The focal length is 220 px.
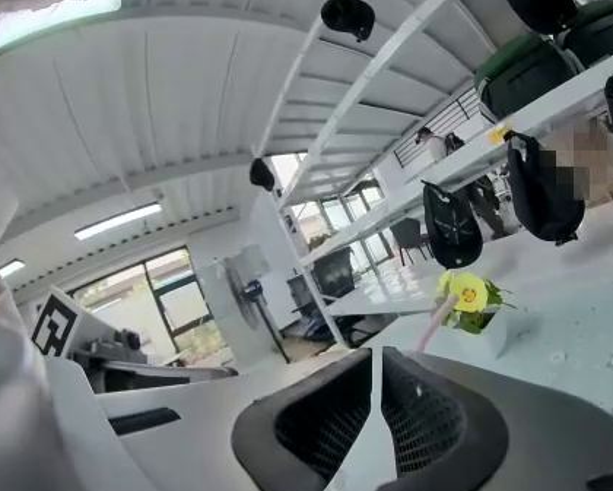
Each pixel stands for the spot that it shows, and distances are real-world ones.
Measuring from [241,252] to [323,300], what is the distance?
3.127 m

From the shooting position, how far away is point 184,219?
4.370 m

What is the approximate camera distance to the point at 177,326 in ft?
13.501

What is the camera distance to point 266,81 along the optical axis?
6.728 feet

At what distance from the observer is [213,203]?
430.0cm

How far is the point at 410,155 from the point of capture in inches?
224.86

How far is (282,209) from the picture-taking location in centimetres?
157.2

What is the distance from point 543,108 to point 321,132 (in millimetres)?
822

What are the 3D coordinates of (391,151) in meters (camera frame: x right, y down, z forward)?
(0.521, -0.613, 1.270)

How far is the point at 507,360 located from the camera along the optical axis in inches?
8.48

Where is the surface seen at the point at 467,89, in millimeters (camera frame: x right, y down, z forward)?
(727, -778, 738)

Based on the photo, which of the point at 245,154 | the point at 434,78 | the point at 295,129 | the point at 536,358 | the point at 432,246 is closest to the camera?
the point at 536,358

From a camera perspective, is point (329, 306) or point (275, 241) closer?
point (329, 306)

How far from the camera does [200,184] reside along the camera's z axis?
3496 millimetres

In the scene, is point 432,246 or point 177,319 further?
point 177,319

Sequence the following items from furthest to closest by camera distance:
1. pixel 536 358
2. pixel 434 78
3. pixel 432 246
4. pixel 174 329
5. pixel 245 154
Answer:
pixel 174 329
pixel 245 154
pixel 434 78
pixel 432 246
pixel 536 358

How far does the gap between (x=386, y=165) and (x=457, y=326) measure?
6.891 meters

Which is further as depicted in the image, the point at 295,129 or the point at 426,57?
the point at 295,129

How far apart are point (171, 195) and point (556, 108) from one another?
413.5 cm

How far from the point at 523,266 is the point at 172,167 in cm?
348.7

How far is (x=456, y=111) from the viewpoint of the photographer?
3919 millimetres

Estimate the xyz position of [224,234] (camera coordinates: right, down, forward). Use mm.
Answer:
(-1686, -216, 4609)

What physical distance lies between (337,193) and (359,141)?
77.6 cm
